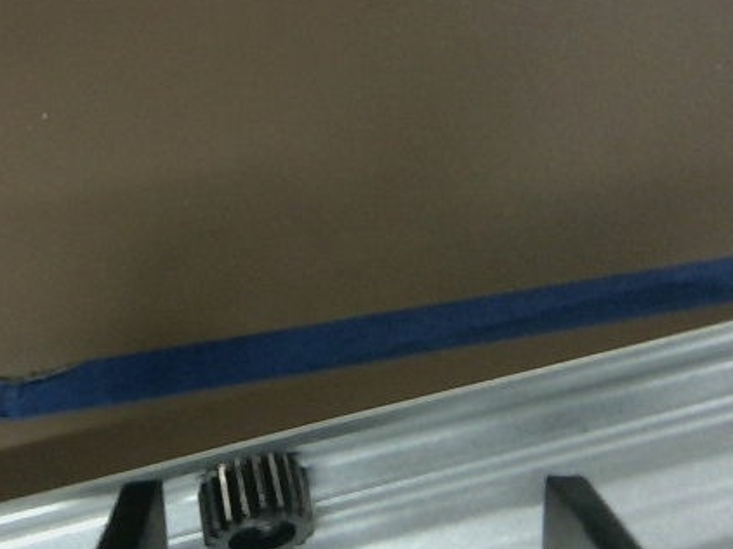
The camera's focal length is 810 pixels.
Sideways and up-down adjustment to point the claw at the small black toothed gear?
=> left 1.9 cm, then up 0.6 cm
